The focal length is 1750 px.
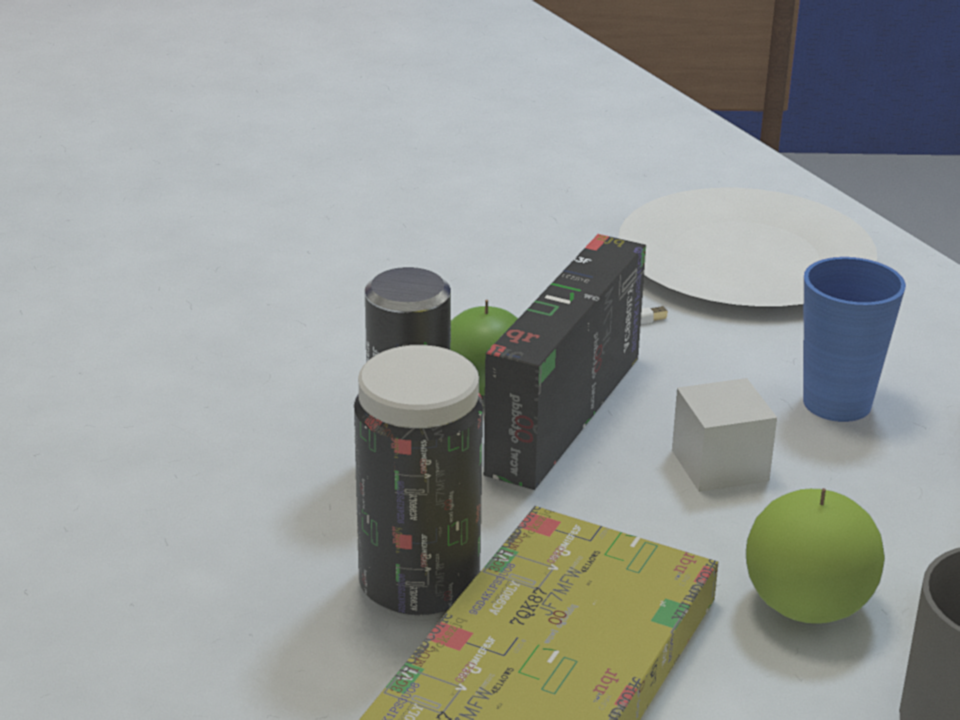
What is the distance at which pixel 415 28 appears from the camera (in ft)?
5.994

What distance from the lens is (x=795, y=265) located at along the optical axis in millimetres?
1379

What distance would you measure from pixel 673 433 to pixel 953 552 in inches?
10.42

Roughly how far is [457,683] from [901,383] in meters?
0.470

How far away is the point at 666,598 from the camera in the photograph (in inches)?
38.65

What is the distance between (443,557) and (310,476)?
6.78 inches

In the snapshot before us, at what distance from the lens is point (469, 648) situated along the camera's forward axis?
943 mm

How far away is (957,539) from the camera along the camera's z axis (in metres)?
1.082

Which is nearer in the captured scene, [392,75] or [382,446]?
[382,446]

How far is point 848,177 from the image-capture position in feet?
12.120

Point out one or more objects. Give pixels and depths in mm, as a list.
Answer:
- plate (741, 243): 1410 mm
- block (723, 434): 1103 mm

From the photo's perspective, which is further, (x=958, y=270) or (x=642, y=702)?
(x=958, y=270)

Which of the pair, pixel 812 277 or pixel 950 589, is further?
pixel 812 277

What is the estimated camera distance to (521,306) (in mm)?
1325

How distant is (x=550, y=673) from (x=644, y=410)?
0.315m

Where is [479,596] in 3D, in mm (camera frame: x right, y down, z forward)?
(0, 132, 981)

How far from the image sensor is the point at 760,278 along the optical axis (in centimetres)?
136.0

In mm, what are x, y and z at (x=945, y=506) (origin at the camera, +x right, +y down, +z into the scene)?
(295, 93, 1111)
